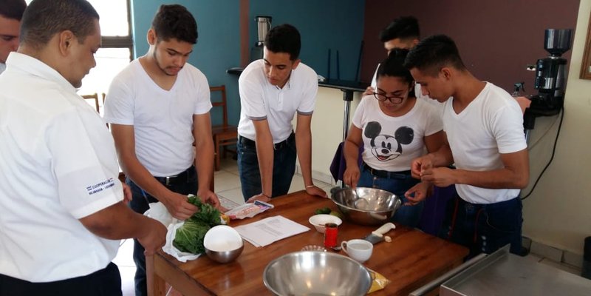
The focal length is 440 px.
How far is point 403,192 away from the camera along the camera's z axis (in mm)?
2014

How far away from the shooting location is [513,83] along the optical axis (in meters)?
5.59

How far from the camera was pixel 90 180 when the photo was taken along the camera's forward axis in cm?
103

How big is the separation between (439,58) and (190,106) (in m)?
1.05

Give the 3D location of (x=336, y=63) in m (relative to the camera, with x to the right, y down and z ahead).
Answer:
(0.62, -1.28, 6.61)

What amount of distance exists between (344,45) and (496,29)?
2.12 meters

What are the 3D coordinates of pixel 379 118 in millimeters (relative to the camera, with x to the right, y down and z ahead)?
(387, -135, 2018)

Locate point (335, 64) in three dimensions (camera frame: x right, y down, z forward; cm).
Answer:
(61, -126, 661)

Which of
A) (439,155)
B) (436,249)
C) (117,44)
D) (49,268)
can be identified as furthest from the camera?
(117,44)

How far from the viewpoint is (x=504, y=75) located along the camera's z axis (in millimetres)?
5680

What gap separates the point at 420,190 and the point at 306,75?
2.91 ft

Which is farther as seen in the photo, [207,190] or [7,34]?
[207,190]

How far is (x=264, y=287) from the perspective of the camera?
4.15 ft

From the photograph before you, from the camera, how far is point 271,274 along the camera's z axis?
1273 mm

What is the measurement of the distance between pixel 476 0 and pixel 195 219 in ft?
18.1

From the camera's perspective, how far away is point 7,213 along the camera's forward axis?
42.0 inches

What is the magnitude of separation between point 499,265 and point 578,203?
1991 mm

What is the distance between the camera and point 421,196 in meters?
1.79

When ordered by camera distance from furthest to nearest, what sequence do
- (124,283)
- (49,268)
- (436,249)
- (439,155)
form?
(124,283), (439,155), (436,249), (49,268)

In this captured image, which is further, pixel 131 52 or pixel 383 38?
pixel 131 52

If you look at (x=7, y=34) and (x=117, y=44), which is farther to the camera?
(x=117, y=44)

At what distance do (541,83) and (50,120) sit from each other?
9.56 feet

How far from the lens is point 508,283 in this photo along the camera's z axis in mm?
1158
